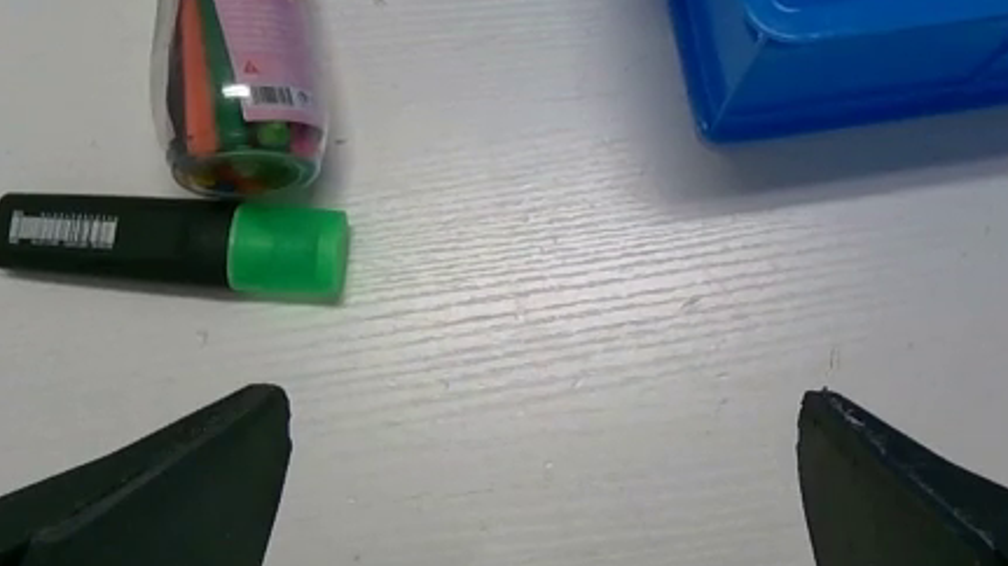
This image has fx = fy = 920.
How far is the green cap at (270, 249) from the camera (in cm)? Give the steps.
Actual size ≈ 3.4 cm
Edge pixels: (227, 246), (344, 256)
Apparent size = √((344 − 227)² + (256 − 246)²) = 117 px
Distance from the camera = focal length × actual size ÷ apparent size = 920 × 3.4 ÷ 117 = 26.7 cm
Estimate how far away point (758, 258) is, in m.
0.296
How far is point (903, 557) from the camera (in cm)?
10.2
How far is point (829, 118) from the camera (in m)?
0.292
